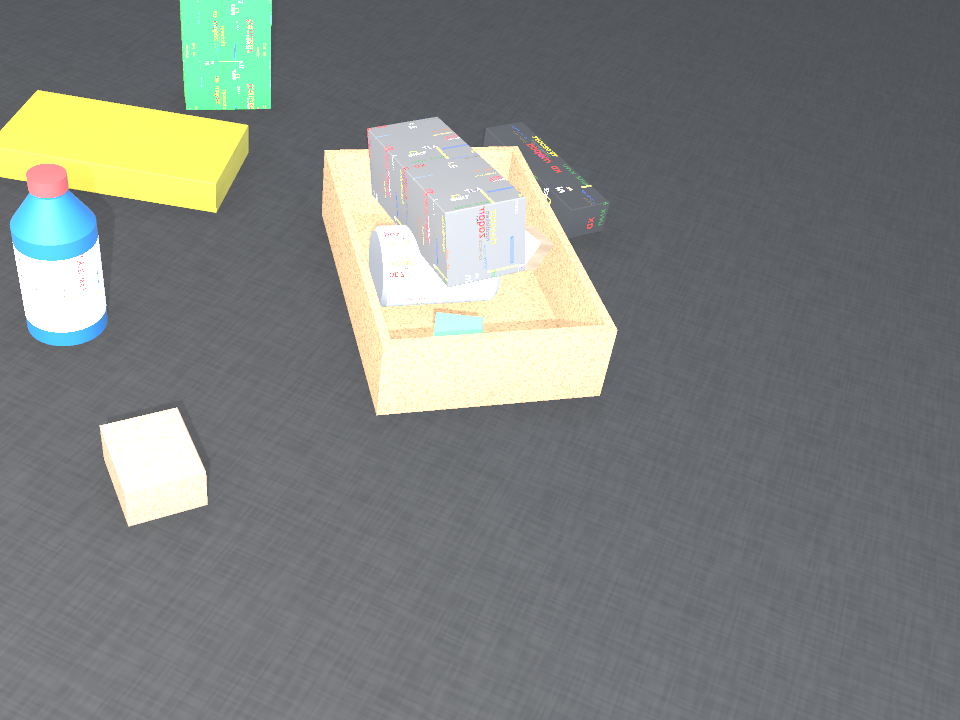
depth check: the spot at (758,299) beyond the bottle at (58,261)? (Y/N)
Y

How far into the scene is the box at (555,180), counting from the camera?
117 cm

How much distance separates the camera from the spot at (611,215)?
120 cm

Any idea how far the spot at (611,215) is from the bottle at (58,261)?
58 cm

